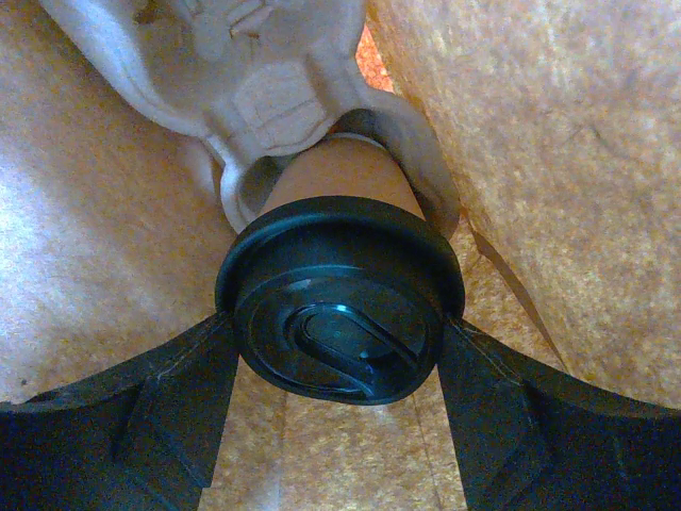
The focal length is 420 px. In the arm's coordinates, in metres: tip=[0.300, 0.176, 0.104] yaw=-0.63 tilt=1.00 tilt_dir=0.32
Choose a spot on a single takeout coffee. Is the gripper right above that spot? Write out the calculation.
Single takeout coffee: pixel (331, 346)
Where the gripper would land: (330, 306)
Error right in the picture ≈ -0.007 m
Error up in the picture ≈ -0.010 m
Picture right, in the arm's axes = (cos(yaw), sin(yaw)) = (cos(-0.63), sin(-0.63)) = (0.808, -0.589)
Picture up, in the arm's axes = (-sin(yaw), cos(yaw)) = (0.589, 0.808)
Move = error right × picture right + error up × picture up = -0.007 × (0.808, -0.589) + (-0.010) × (0.589, 0.808) = (-0.012, -0.004) m
Target = tip + move = (0.300, 0.176) + (-0.012, -0.004) = (0.288, 0.172) m
Length of the move = √((-0.012)² + (-0.004)²) = 0.013 m
Lined up (within 0.02 m)? 0.013 < 0.02, so yes
